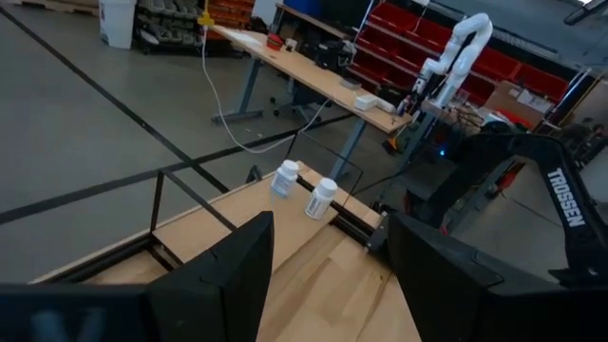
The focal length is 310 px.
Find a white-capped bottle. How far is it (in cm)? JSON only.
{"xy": [324, 193], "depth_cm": 70.6}
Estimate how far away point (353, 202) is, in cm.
96.1
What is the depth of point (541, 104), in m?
2.569
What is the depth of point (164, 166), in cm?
212.0
